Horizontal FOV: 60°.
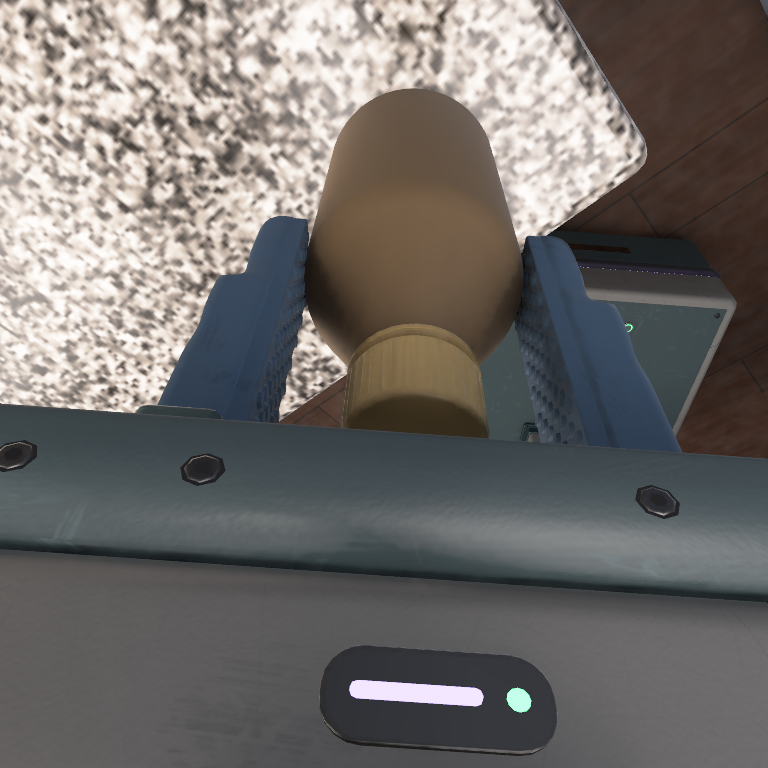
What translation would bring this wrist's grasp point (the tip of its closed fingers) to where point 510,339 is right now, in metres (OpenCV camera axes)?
(0.220, -0.050, 1.019)

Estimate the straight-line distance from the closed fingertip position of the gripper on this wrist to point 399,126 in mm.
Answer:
37

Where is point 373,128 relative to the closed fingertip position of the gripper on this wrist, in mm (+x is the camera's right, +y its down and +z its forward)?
(-10, -38, 12)

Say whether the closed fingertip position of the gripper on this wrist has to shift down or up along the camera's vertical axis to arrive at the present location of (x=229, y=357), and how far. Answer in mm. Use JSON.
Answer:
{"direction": "down", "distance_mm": 25}

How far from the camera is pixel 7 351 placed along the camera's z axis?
425 millimetres

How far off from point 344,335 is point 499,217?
0.043 meters

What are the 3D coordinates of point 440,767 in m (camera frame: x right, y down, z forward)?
(0.004, 0.029, 0.049)

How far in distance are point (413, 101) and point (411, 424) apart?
11.4 cm

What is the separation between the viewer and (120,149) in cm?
34.0

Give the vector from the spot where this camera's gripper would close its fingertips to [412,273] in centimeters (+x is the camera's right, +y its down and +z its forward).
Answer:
(-0.2, 0.8, -3.2)

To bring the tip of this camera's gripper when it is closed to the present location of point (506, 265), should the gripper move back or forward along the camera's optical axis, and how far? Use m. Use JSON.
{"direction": "back", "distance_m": 0.020}

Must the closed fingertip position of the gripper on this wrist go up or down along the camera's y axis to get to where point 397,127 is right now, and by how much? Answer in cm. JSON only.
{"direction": "up", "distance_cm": 3.6}

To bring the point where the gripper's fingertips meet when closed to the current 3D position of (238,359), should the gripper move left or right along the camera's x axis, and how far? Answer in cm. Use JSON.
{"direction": "left", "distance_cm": 3.1}

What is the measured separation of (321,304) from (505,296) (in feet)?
0.131

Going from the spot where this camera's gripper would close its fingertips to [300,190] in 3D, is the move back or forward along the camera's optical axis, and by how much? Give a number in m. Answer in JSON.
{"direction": "forward", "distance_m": 0.190}

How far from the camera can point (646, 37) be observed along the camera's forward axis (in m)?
1.102

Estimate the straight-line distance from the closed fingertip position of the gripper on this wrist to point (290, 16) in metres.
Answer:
0.201

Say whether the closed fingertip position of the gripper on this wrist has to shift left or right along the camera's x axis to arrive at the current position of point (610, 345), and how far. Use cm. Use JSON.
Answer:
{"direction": "right", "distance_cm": 3.4}

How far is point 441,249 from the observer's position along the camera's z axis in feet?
0.432

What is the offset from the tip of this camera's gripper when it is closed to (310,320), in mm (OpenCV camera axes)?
(-52, -9, 241)
